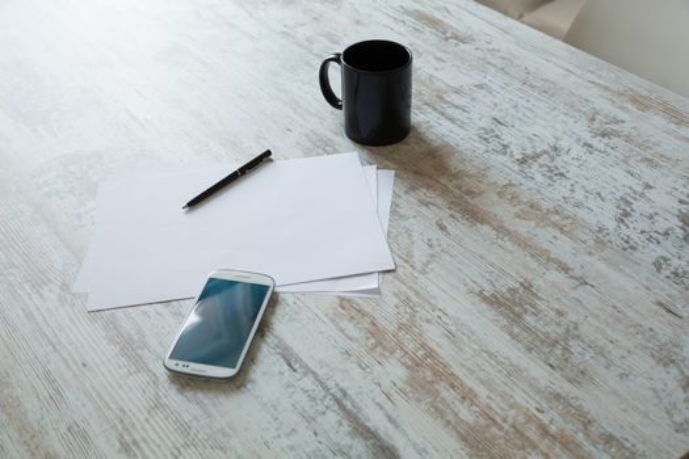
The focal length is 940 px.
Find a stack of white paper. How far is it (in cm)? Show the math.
Position in the image: (240, 230)
Endpoints: (91, 248), (387, 214)
Apparent span = √((387 - 91)² + (248 - 214)²) = 298 px
True span ≈ 30.1 cm
Depth = focal length × true span / apparent span = 940 × 30.1 / 298 = 94.9 cm
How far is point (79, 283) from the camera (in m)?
0.905
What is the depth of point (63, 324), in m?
0.873
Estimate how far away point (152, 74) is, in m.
1.183
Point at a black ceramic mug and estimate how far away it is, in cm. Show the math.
Position in the image: (373, 91)
Endpoints: (365, 42), (382, 144)
Apparent span = √((382 - 365)² + (144 - 42)²) = 103 px
True span ≈ 11.2 cm
Depth = focal length × true span / apparent span = 940 × 11.2 / 103 = 102.2 cm
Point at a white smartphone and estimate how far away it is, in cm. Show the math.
Position in the image: (221, 324)
Endpoints: (185, 374), (256, 273)
Apparent span = √((256 - 185)² + (374 - 273)²) = 123 px
True span ≈ 11.2 cm
Depth = focal length × true span / apparent span = 940 × 11.2 / 123 = 85.6 cm
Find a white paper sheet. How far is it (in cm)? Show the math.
Position in the image: (327, 285)
Endpoints: (88, 251), (385, 232)
Apparent span = √((385 - 88)² + (251 - 232)²) = 298 px
True span ≈ 28.2 cm
Depth = focal length × true span / apparent span = 940 × 28.2 / 298 = 89.0 cm
